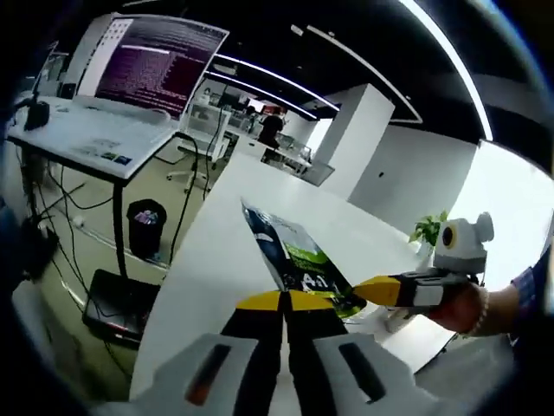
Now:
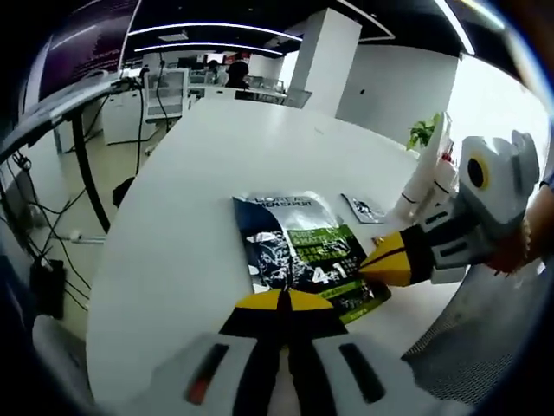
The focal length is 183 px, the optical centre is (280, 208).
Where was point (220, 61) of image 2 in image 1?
[258, 110]
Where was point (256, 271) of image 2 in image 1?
hidden
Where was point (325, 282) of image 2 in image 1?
hidden
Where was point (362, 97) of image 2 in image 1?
[379, 180]
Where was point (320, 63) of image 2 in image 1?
[349, 140]
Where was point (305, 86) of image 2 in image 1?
[329, 160]
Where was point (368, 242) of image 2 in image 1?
hidden
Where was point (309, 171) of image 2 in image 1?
hidden
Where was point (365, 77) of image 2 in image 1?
[387, 160]
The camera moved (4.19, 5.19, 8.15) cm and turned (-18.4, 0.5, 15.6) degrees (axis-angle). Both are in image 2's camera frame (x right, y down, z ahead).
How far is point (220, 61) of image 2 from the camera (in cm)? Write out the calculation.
Match in image 1: (258, 110)
Lens distortion: too large to triangulate
Depth by eye ≈ 343.7 cm
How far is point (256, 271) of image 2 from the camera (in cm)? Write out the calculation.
Match in image 1: hidden, so can't triangulate
Depth by eye ≈ 13.5 cm
